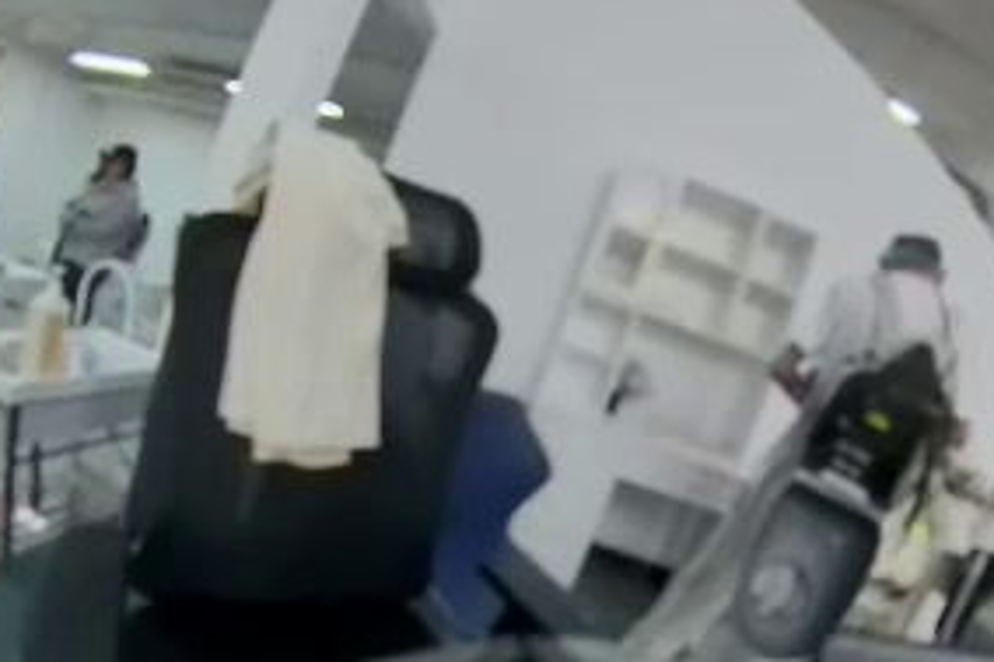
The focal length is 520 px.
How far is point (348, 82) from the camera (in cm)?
403.9
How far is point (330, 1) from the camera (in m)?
1.569
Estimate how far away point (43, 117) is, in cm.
428.1
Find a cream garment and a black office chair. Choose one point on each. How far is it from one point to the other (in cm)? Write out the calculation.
Cream garment: at (313, 295), depth ≈ 67.5 cm
Black office chair: at (267, 534), depth ≈ 71.5 cm
Difference across the image ≈ 35.0 cm
Depth difference = 71.5 - 67.5 = 4.0 cm
Straight-line distance = √(difference across the image² + depth difference²) = √(35.0² + 4.0²) = 35.2 cm
